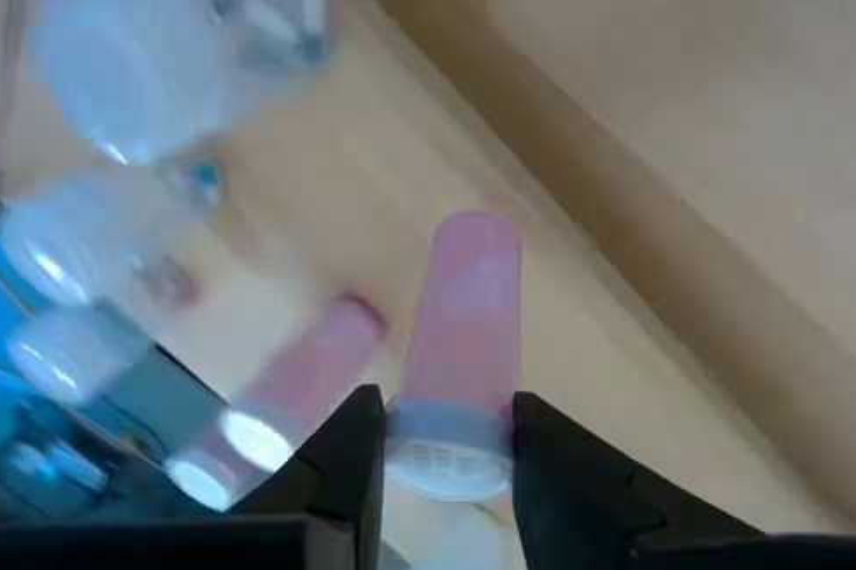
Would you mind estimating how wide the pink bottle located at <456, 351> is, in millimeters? 21 millimeters
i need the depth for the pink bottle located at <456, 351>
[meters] 0.105 meters
